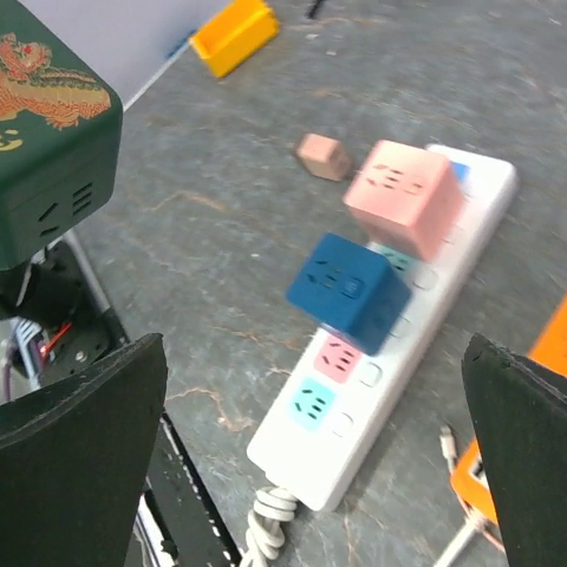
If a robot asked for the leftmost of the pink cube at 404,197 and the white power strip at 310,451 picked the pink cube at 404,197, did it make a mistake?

Yes.

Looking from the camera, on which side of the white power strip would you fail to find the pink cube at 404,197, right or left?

Left.

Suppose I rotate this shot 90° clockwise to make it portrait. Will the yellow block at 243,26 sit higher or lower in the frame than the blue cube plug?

Higher.

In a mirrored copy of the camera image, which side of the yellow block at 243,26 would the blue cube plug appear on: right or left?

Left.

